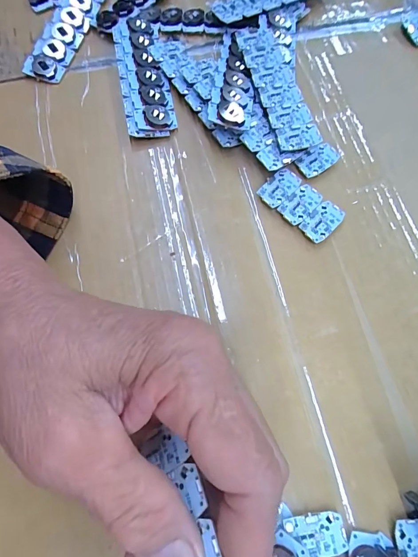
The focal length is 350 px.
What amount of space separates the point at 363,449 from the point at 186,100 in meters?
0.250

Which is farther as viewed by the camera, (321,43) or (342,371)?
(321,43)

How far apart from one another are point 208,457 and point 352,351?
12.8 centimetres

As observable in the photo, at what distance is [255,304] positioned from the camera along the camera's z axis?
21.0 cm

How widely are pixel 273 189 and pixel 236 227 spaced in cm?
3.6

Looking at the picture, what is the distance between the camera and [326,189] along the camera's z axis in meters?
0.235

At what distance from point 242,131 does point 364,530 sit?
23.7 cm

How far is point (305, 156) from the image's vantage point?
23.7cm

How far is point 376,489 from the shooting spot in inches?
7.00

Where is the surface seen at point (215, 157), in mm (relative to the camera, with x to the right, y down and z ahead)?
(5, -86, 248)

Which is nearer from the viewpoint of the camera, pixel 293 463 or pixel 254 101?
pixel 293 463

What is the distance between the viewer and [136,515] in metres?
0.102

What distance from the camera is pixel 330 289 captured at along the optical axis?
0.214 meters

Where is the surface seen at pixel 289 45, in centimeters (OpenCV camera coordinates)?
(6.3, -18.1, 27.0)

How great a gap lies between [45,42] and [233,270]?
0.235 metres

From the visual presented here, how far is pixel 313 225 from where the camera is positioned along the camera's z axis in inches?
8.80

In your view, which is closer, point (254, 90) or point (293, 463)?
point (293, 463)

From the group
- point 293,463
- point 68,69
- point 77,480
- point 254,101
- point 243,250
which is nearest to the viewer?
point 77,480

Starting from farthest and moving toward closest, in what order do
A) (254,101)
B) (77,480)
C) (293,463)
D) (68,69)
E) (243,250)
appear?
(68,69) > (254,101) > (243,250) > (293,463) > (77,480)

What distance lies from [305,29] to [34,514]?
0.381 metres

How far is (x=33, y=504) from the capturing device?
0.176 m

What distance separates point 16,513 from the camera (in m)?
0.175

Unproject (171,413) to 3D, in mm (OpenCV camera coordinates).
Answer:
(-12, 42, 108)
